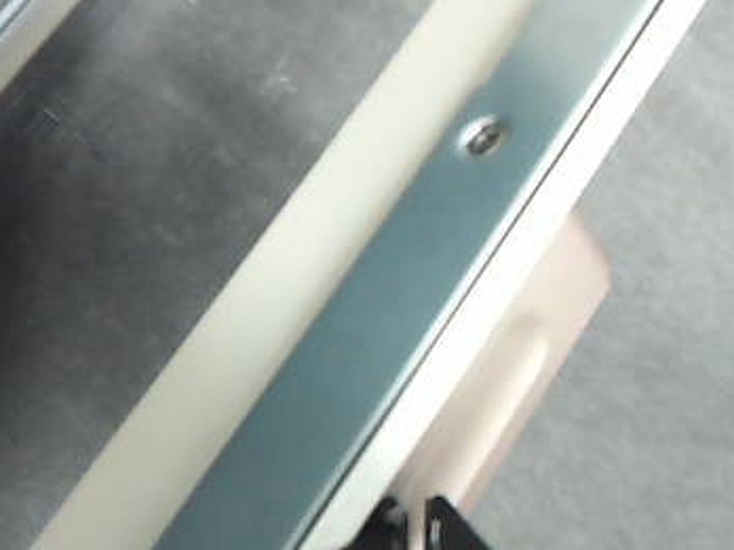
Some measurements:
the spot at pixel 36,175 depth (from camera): 259 millimeters
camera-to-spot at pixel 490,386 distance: 124 millimeters
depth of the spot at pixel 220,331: 129 millimeters
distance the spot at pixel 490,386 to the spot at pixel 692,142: 195 millimeters
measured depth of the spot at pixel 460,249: 104 millimeters
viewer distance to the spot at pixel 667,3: 108 millimeters
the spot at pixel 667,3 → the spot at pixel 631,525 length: 192 millimeters
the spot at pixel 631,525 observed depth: 265 millimeters
